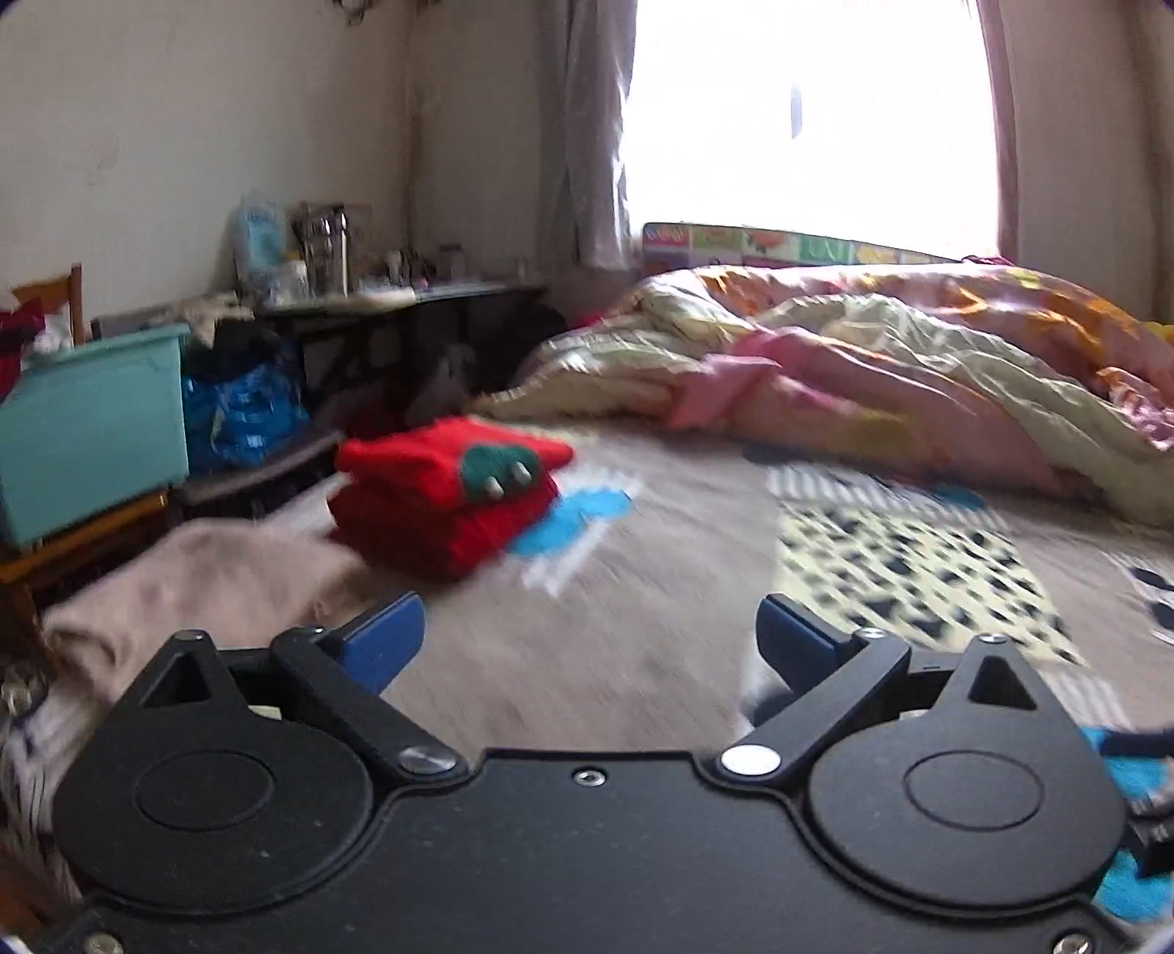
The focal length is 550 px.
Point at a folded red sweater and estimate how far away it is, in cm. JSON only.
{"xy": [447, 499], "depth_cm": 42.0}
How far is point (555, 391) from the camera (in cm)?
92.2
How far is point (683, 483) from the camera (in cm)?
66.4
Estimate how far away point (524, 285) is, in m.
1.790
